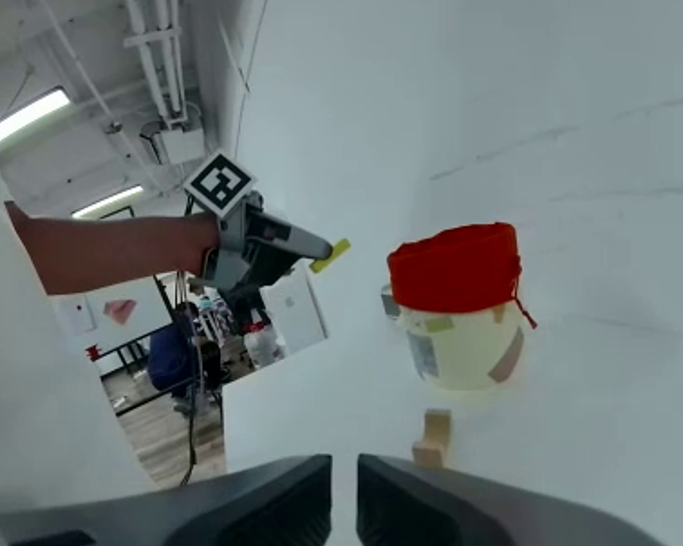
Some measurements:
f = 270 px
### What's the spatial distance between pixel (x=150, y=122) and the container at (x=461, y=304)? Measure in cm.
388.5 cm.

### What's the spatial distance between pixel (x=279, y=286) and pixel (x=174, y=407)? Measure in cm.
175.4 cm.

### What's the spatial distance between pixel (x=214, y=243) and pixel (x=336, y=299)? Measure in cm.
112.8 cm.

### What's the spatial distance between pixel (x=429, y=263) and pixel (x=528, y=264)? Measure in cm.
29.5 cm.

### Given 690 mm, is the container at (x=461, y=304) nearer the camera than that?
Yes.

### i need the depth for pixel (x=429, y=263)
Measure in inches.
12.3 in.

